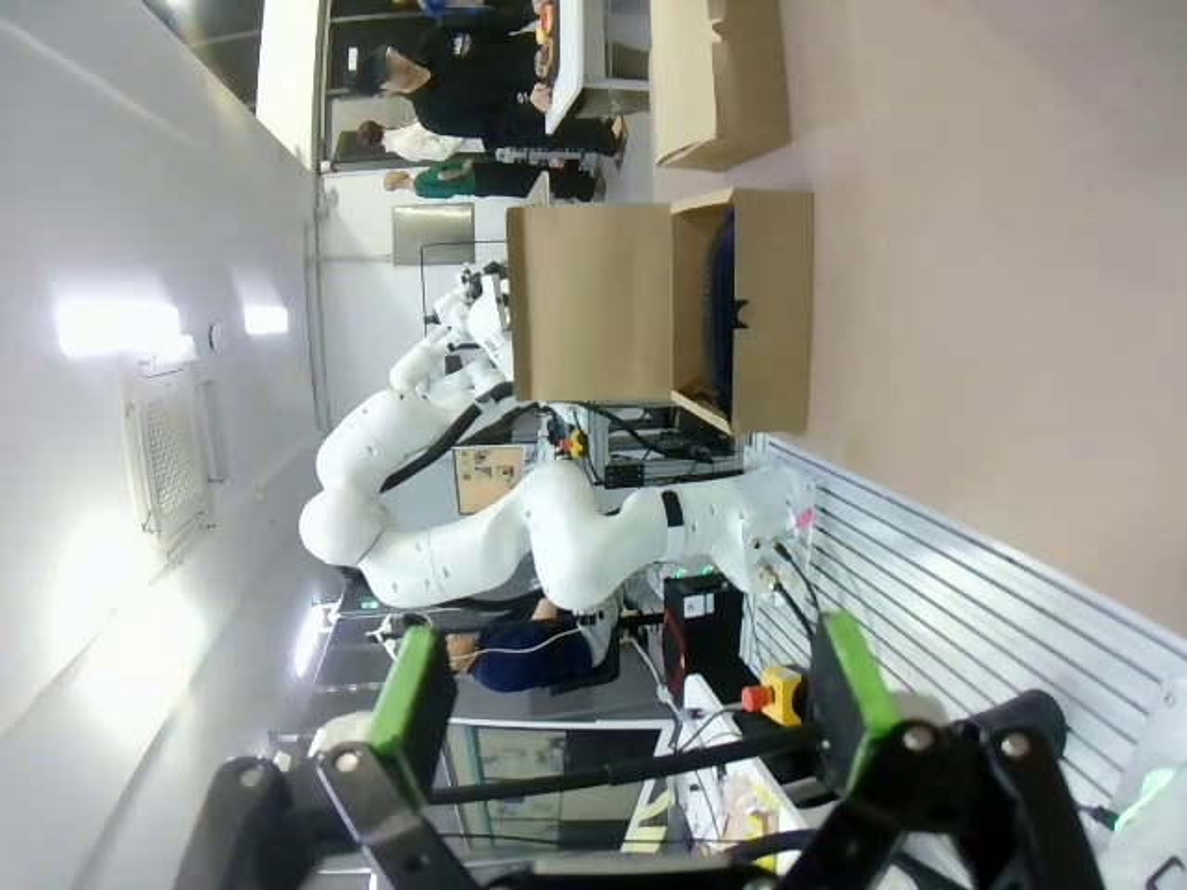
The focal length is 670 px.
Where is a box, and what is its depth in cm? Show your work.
Location: (607, 279)
Edges: (660, 204), (660, 399)
Apparent span = 399 - 204 = 195 px
Actual span ≈ 24.9 cm
Depth = focal length * actual span / apparent span = 670 * 24.9 / 195 = 85.6 cm
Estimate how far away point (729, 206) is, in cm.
65.3
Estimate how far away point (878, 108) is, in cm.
46.7
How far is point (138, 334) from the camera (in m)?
2.48
